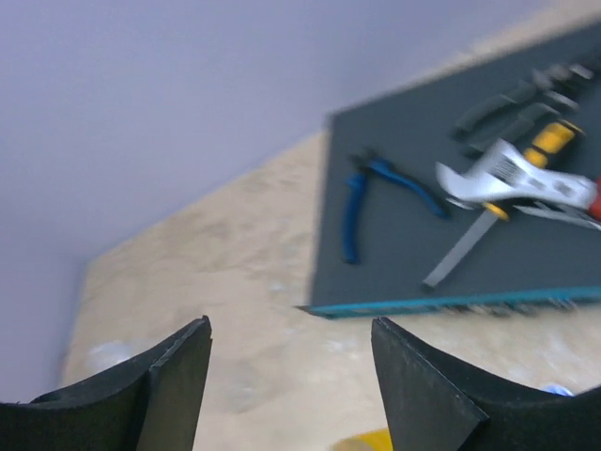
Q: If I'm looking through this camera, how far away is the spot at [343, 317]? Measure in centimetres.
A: around 48.5 centimetres
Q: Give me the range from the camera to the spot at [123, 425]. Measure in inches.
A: around 2.7 inches
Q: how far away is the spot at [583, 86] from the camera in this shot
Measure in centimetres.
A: around 38.7 centimetres
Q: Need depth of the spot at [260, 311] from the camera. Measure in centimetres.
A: around 56.6 centimetres
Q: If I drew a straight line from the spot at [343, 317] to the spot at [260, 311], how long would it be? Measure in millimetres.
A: around 134 millimetres
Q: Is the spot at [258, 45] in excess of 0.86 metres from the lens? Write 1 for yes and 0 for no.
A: 0
